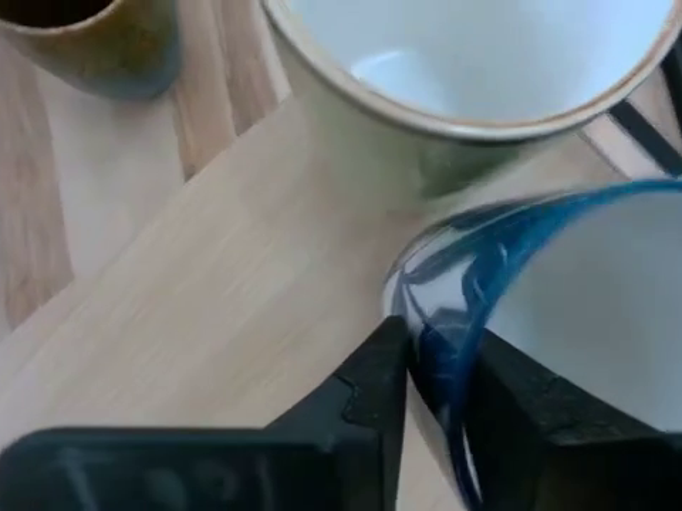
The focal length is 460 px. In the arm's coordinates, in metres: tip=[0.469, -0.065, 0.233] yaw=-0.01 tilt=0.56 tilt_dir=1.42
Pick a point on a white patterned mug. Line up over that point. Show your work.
White patterned mug: pixel (632, 278)
Where the gripper would land: (429, 336)
Error right in the picture ≈ 0.051 m
Error up in the picture ≈ 0.015 m
Picture right, in the arm's axes = (cos(yaw), sin(yaw)) = (cos(-0.01), sin(-0.01)) = (1.000, -0.010)
Picture up, in the arm's axes = (-sin(yaw), cos(yaw)) = (0.010, 1.000)
Move = error right * picture right + error up * picture up = 0.051 * (1.000, -0.010) + 0.015 * (0.010, 1.000) = (0.051, 0.014) m
Goal = tip + move = (0.469, -0.065) + (0.051, 0.014) = (0.520, -0.051) m
Length of the move = sqrt(0.051^2 + 0.014^2) = 0.053 m
Lined up to begin with (within 0.02 m)? 0.053 >= 0.02, so no
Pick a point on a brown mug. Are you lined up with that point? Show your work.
Brown mug: pixel (103, 41)
Where the gripper would land: (429, 336)
Error right in the picture ≈ -0.142 m
Error up in the picture ≈ 0.147 m
Picture right, in the arm's axes = (cos(yaw), sin(yaw)) = (cos(-0.01), sin(-0.01)) = (1.000, -0.010)
Picture up, in the arm's axes = (-sin(yaw), cos(yaw)) = (0.010, 1.000)
Move = error right * picture right + error up * picture up = -0.142 * (1.000, -0.010) + 0.147 * (0.010, 1.000) = (-0.141, 0.148) m
Goal = tip + move = (0.469, -0.065) + (-0.141, 0.148) = (0.328, 0.083) m
Length of the move = sqrt((-0.141)^2 + 0.148^2) = 0.204 m
Lined up (within 0.02 m)? 0.204 >= 0.02, so no
